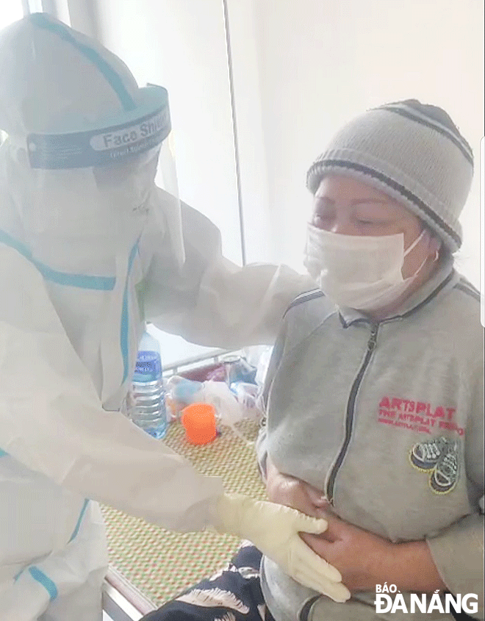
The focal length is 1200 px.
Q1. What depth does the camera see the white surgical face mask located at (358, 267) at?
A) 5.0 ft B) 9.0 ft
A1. A

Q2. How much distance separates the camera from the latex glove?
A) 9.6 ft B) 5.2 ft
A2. B

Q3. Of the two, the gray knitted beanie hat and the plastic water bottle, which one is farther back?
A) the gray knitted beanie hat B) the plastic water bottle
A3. B

